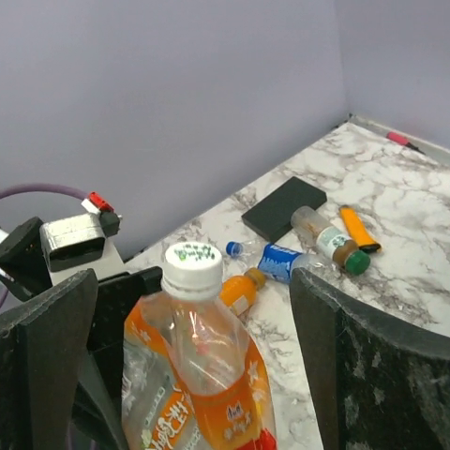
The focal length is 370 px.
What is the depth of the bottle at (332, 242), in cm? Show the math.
True size ≈ 17.5 cm
Endpoints: (293, 213), (367, 268)
Size in the image = √((367 - 293)² + (268 - 213)²) = 92 px
Distance from the camera = focal length · true size / size in the image = 370 · 17.5 / 92 = 70.4 cm
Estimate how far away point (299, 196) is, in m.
0.789
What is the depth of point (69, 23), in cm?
62.1
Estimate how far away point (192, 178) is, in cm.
89.0
